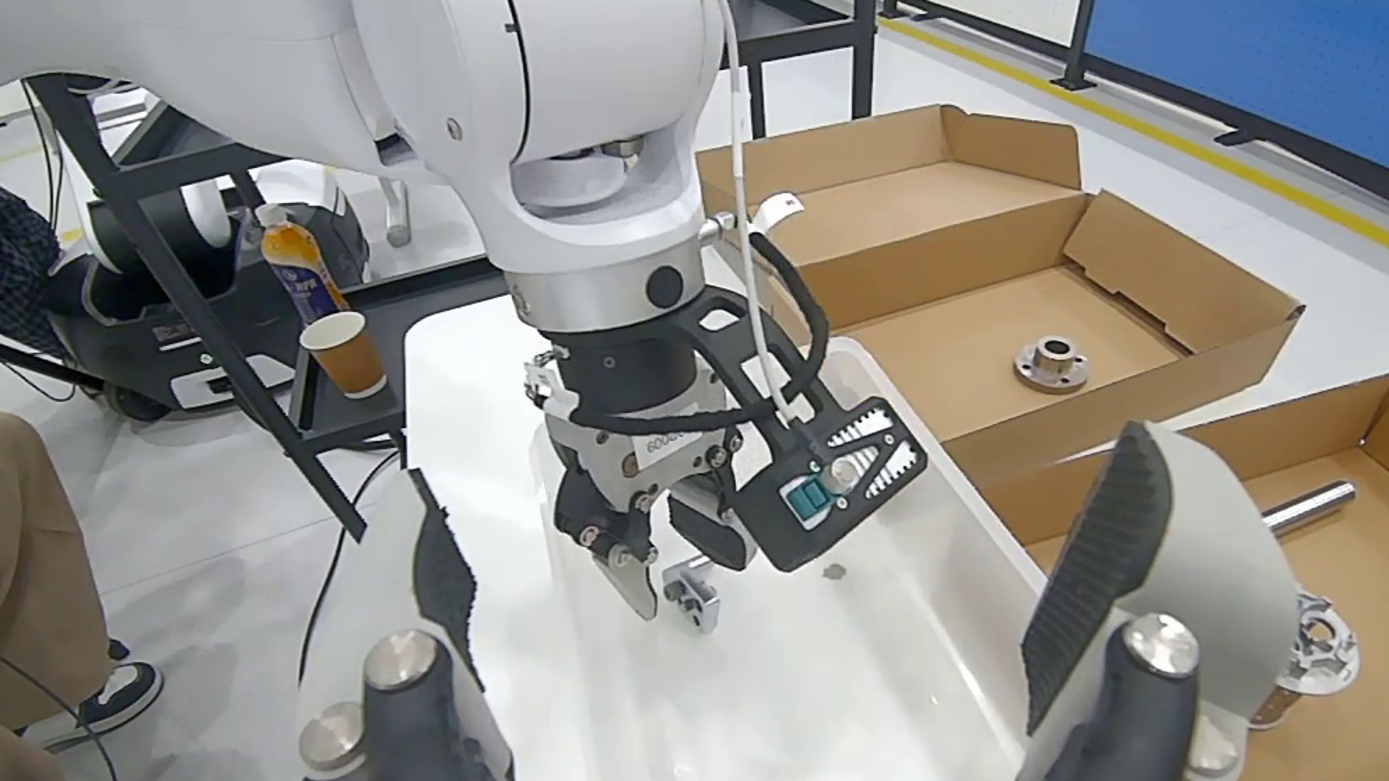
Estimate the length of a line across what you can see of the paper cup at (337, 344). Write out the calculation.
Actual span ≈ 11.7 cm
Edges: (326, 314), (359, 398)
Apparent span = sqrt((359 - 326)^2 + (398 - 314)^2) = 90 px
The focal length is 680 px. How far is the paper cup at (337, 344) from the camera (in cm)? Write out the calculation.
Depth = focal length * actual span / apparent span = 680 * 11.7 / 90 = 88.4 cm
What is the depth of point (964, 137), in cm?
71.4
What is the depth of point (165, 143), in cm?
67.8
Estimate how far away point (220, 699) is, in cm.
93.9
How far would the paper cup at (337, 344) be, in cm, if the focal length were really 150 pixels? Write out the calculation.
Depth = focal length * actual span / apparent span = 150 * 11.7 / 90 = 19.5 cm
